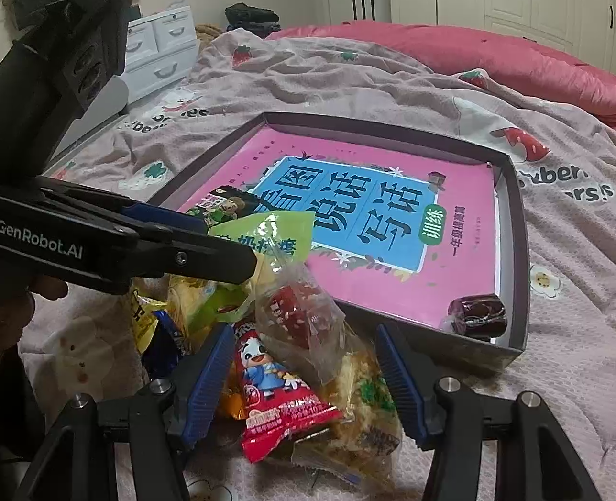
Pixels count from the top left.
For this image, determine the depth of the spot at pixel (305, 59). Answer in a sentence.
The spot at pixel (305, 59) is at a depth of 0.533 m.
Quick one: depth of the red cartoon packet at (277, 400)? Answer in a sentence.
The red cartoon packet at (277, 400) sits 0.102 m from the camera.
How far is the spot at pixel (305, 59) from the dark brown wrapped sweet at (478, 311)? Answer in a sentence.
A string stretched from the spot at pixel (305, 59) to the dark brown wrapped sweet at (478, 311) would measure 0.599 m.
How far from the camera would you say the dark brown wrapped sweet at (478, 311) is? Answer in a sentence.
The image puts the dark brown wrapped sweet at (478, 311) at a depth of 0.140 m.
Which object lies further away from the lens, the spot at pixel (377, 439) or the spot at pixel (388, 253)? Answer in a sentence.
Measured from the camera, the farther of the spot at pixel (377, 439) and the spot at pixel (388, 253) is the spot at pixel (388, 253).
The spot at pixel (291, 319) or the spot at pixel (398, 178): which one is farther away from the camera? Answer in a sentence.
Comparing how far the spot at pixel (291, 319) and the spot at pixel (398, 178) are from the camera, the farther is the spot at pixel (398, 178).
